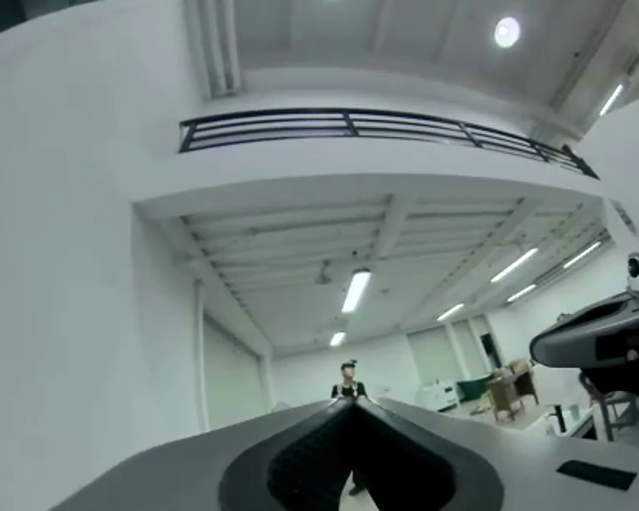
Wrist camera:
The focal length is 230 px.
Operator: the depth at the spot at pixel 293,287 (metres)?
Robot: 3.261 m.
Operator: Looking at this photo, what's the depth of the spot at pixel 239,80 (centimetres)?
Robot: 278.4 cm.
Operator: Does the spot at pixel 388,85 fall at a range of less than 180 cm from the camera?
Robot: No.
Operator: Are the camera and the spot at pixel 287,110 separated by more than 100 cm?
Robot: Yes.
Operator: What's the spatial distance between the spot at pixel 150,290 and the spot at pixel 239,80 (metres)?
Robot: 2.908 m.
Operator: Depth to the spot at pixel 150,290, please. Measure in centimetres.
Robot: 143.1 cm.
